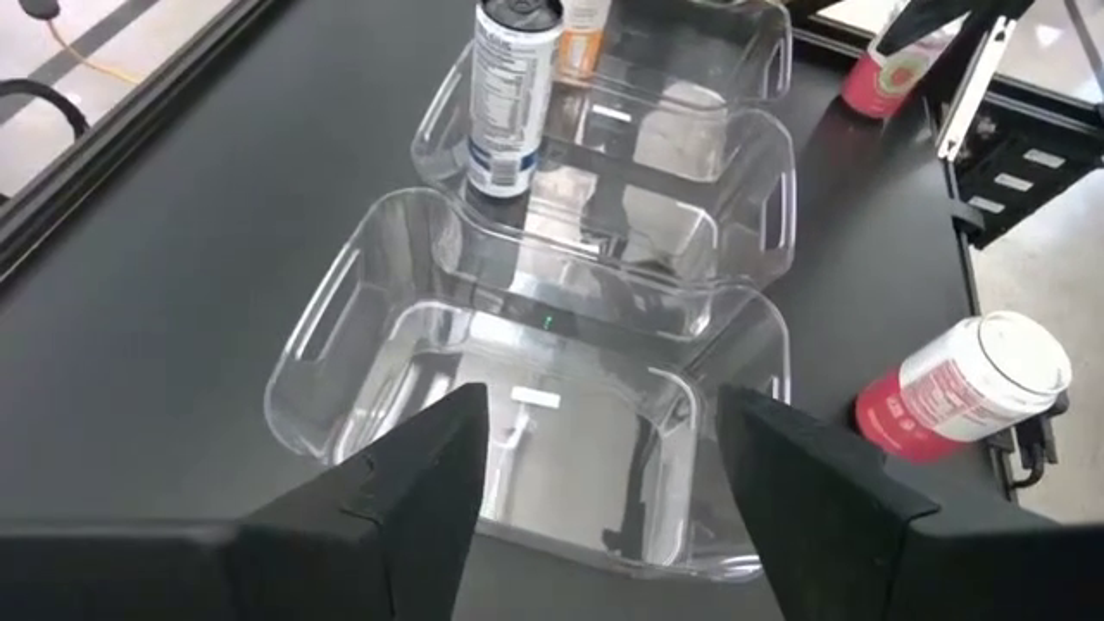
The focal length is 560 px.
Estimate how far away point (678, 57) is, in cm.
61.5
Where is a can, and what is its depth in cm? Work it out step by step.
Pixel: (984, 378)
Edge pixels: (938, 337), (983, 436)
Size in the image = √((983 - 938)² + (436 - 337)²) = 109 px
True size ≈ 6.5 cm
Depth = focal length · true size / size in the image = 560 · 6.5 / 109 = 33.4 cm
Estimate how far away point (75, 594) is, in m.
0.03
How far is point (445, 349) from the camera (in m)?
0.39
